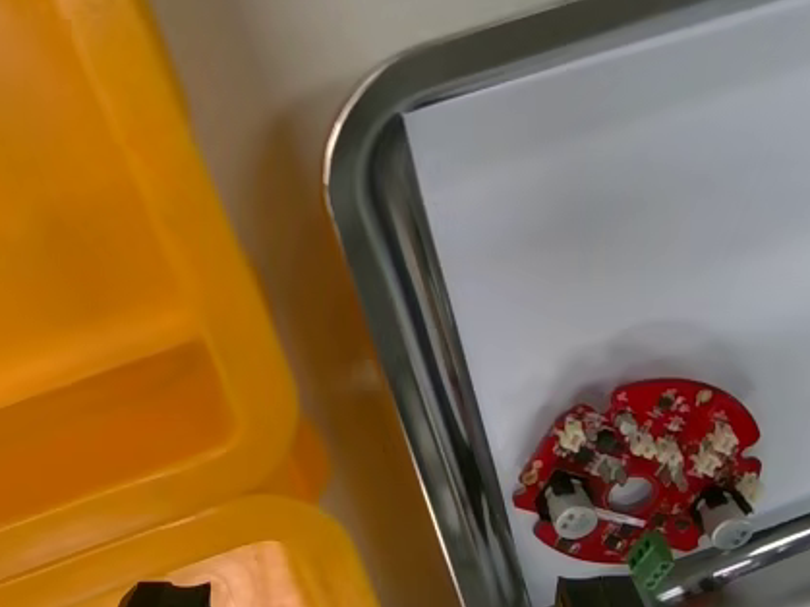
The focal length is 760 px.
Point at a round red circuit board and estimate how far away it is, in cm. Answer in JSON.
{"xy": [654, 453], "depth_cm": 27.1}
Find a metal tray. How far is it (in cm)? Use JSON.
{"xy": [372, 178], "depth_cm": 22.3}
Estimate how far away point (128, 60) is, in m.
0.160
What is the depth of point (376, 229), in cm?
22.3
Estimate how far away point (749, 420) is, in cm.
27.7
